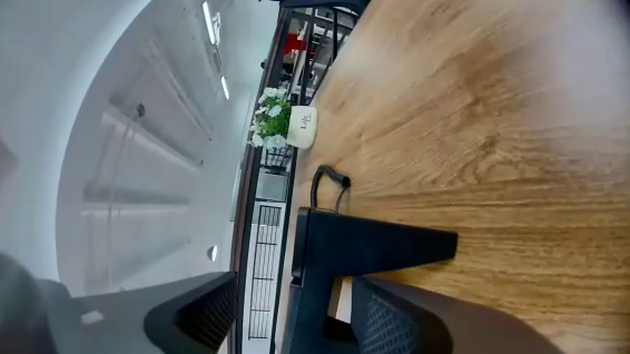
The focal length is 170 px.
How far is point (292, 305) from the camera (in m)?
0.108
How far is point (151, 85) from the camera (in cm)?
204.8
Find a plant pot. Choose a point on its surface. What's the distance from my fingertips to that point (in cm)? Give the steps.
Where the fingertips would meet: pixel (283, 273), depth ≈ 10.7 cm
Plant pot: pixel (302, 126), depth ≈ 43.9 cm
Forward = object depth − fingertip depth = 43.9 − 10.7 = 33.2 cm
Right of the fingertips ≈ 2.9 cm
Down from the fingertips ≈ -23.9 cm
Distance = √(forward² + right² + down²) = √(33.2² + 2.9² + (-23.9)²) = 41.0 cm
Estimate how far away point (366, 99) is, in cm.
21.3
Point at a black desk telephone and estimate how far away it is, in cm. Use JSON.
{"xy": [376, 246], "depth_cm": 9.2}
